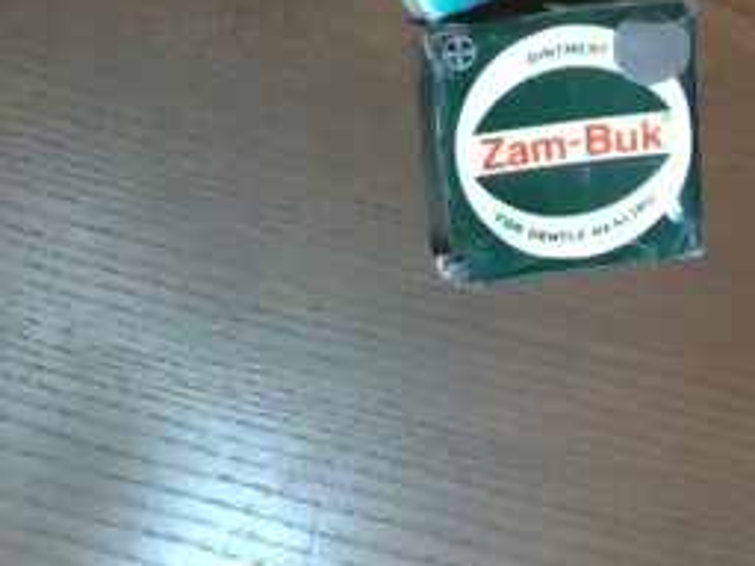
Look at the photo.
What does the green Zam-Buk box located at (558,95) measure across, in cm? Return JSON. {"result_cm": 6.3}
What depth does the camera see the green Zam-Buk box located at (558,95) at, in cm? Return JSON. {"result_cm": 22.2}
